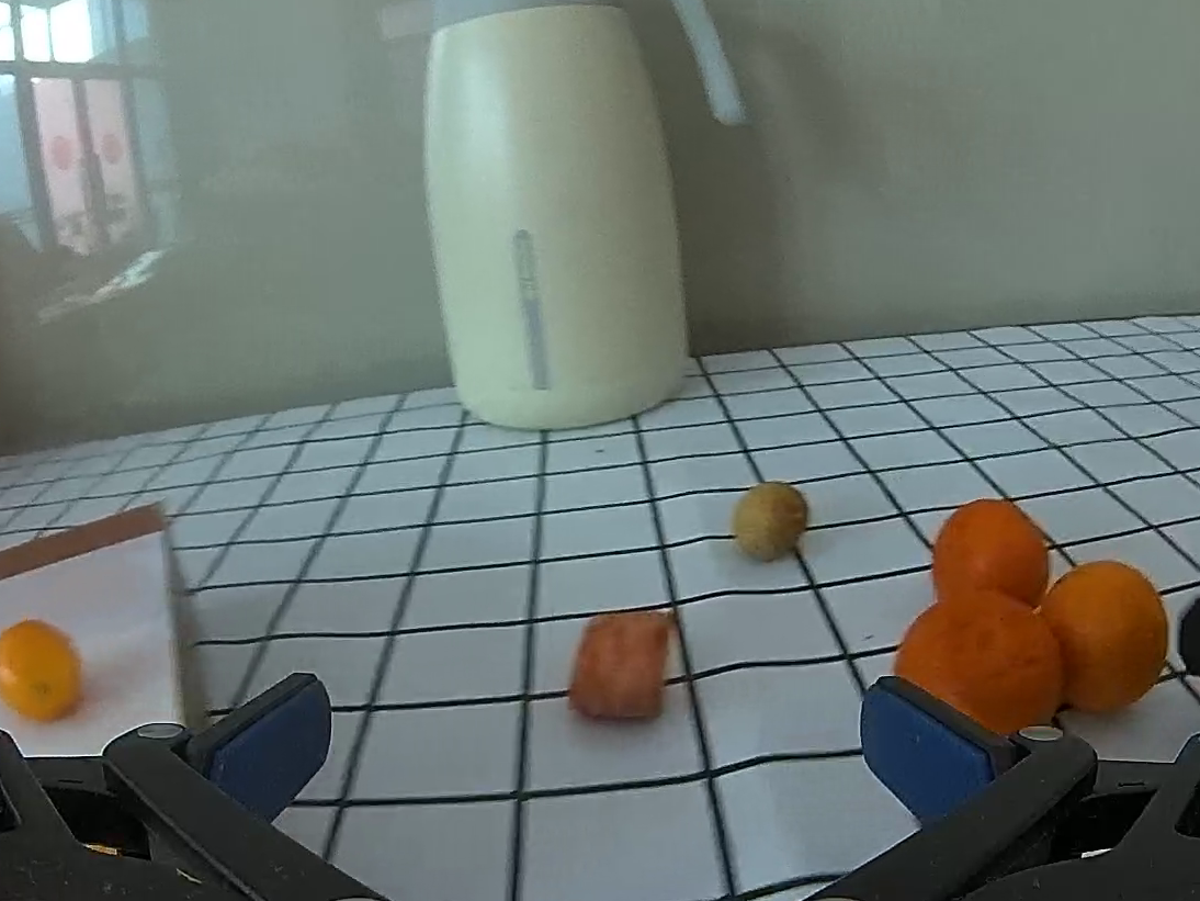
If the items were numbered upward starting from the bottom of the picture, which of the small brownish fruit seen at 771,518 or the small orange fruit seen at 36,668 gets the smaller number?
the small orange fruit

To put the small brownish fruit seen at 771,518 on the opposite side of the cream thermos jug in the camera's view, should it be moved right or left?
left

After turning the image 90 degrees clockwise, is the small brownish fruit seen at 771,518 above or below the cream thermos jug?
below

